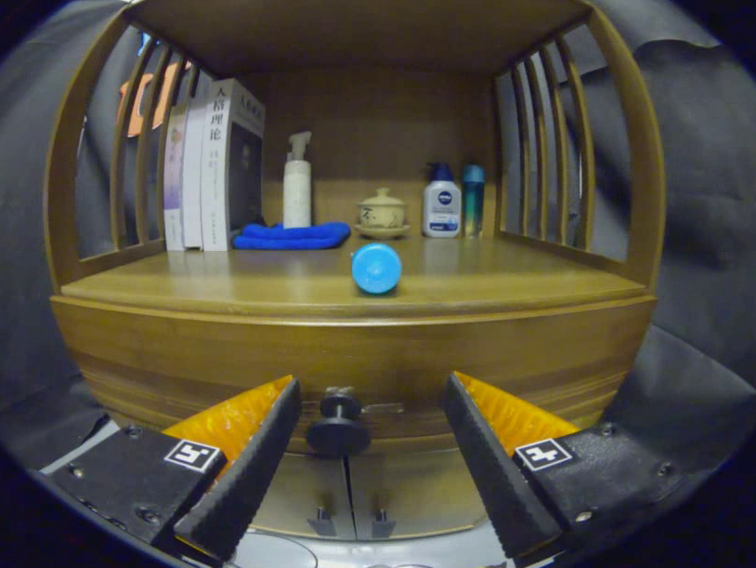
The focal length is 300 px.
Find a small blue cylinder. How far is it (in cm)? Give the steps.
Pixel: (377, 269)
Edges: (352, 268), (401, 268)
Apparent span = 401 - 352 = 49 px
True span ≈ 3.1 cm
Distance = focal length * true span / apparent span = 300 * 3.1 / 49 = 19.0 cm
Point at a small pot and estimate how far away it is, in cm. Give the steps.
Pixel: (381, 210)
Edges: (358, 208), (404, 208)
Apparent span = 404 - 358 = 46 px
True span ≈ 6.9 cm
Distance = focal length * true span / apparent span = 300 * 6.9 / 46 = 45.0 cm
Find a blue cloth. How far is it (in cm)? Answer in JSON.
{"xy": [323, 236], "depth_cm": 38.7}
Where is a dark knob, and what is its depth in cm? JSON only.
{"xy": [335, 436], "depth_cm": 14.3}
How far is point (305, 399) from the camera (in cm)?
17.9
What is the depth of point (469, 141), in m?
0.492
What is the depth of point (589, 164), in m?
0.254
